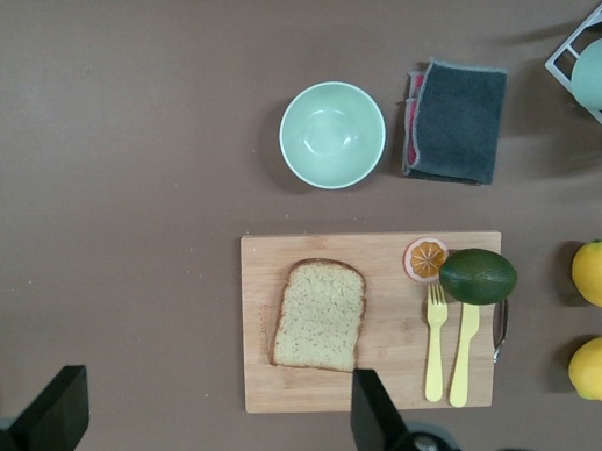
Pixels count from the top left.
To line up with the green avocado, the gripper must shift right.
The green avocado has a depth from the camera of 51.2 cm.
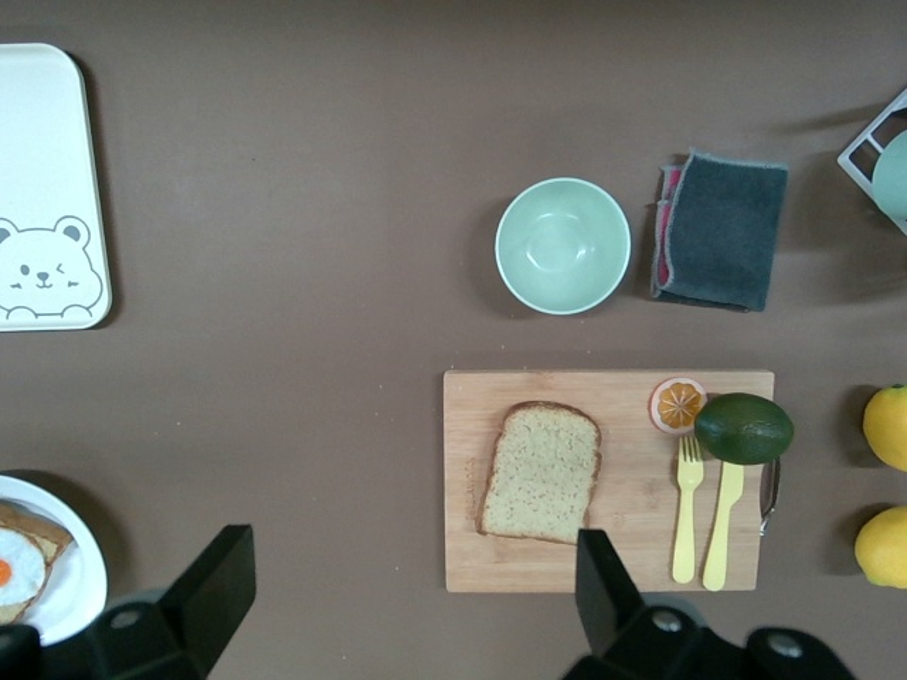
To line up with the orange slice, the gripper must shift right.
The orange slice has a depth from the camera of 54.1 cm.
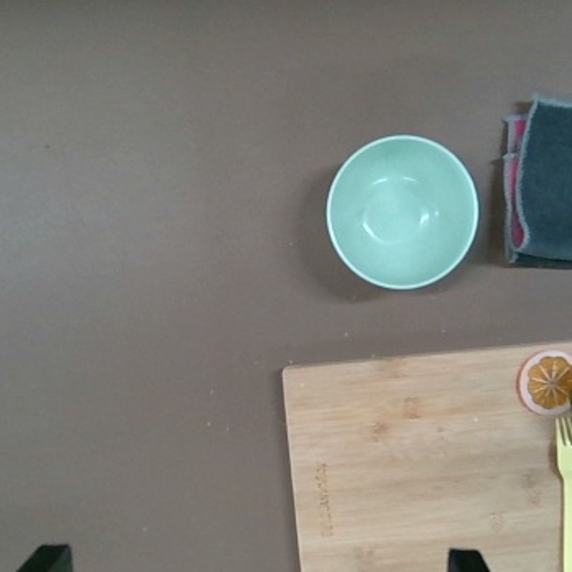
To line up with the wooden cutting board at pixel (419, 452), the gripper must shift right.
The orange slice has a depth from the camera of 55.2 cm.
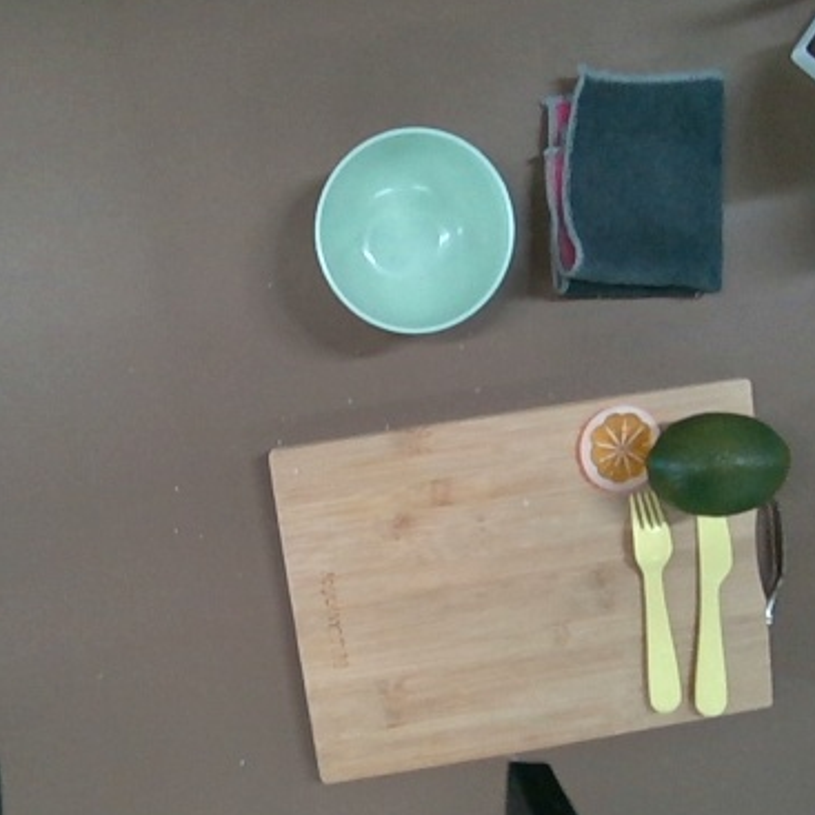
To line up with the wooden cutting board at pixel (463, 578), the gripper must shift right.
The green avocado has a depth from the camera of 52.3 cm.
